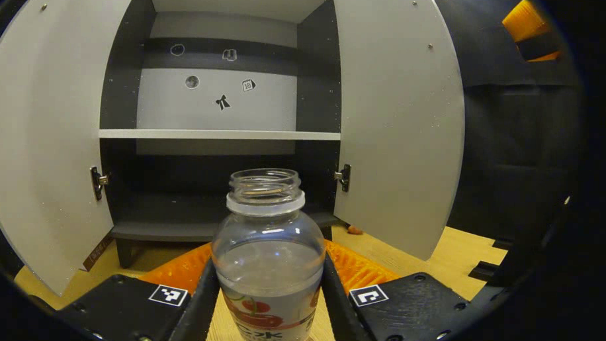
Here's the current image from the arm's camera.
What's the difference between how far the spot at pixel <242, 168> is and how far the spot at pixel <327, 15> is from the camera?
Answer:
The additional distance from the camera to the spot at pixel <242, 168>, beyond the spot at pixel <327, 15>, is 0.188 metres.
What distance separates the spot at pixel <249, 119> from the camera?
Answer:
Seen from the camera, the spot at pixel <249, 119> lies at a depth of 0.579 metres.
the spot at pixel <367, 183> or the spot at pixel <341, 218> nearer to camera
Answer:
Checking the spot at pixel <367, 183> against the spot at pixel <341, 218>, the one with less depth is the spot at pixel <367, 183>.
Say the depth of the spot at pixel <173, 133>.
Answer:
From the look of it, the spot at pixel <173, 133> is 0.267 metres from the camera.
I need to know: is the spot at pixel <309, 116> over 1.4 metres from the camera? (Y/N)
Answer:
N
Checking: how far is the spot at pixel <249, 119> from the spot at pixel <242, 168>?
Answer:
The distance from the spot at pixel <249, 119> to the spot at pixel <242, 168> is 0.165 metres.
